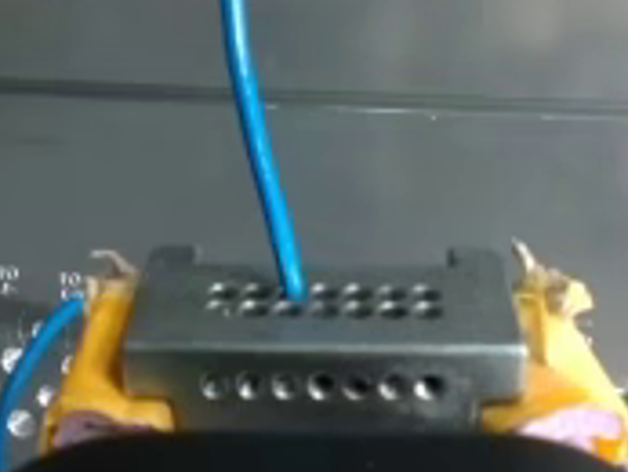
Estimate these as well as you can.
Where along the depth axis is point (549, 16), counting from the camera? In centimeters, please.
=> 24.5
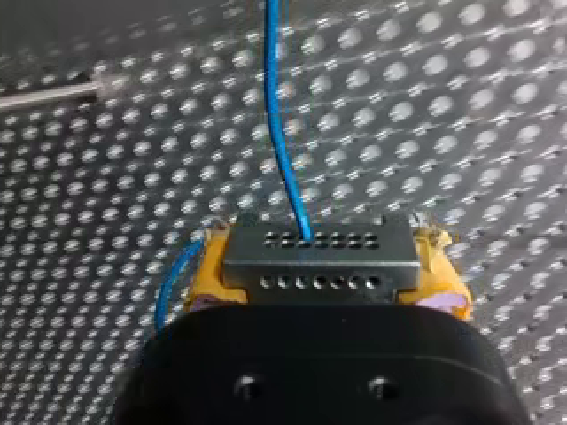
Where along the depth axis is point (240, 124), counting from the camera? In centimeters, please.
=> 30.6
